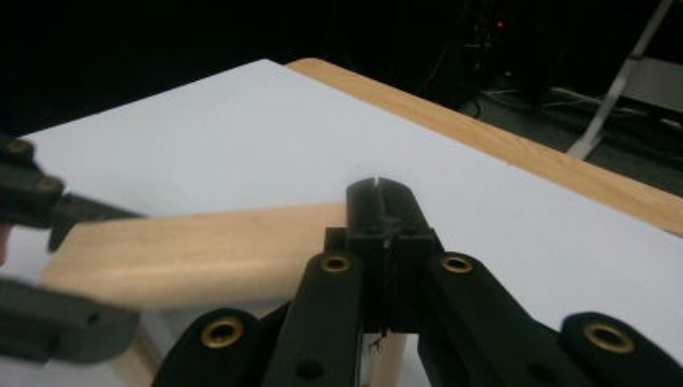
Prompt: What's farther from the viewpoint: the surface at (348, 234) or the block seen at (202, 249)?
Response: That would be the block seen at (202, 249).

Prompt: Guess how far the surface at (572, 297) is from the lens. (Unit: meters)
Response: 0.240 m.

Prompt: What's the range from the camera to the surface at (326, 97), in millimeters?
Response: The depth is 461 mm.

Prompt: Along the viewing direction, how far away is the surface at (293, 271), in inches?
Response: The camera is 4.3 in from the surface at (293, 271).

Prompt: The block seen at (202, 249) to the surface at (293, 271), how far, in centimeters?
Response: Best guess: 3.1 cm.

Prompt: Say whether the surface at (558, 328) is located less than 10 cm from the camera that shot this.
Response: no

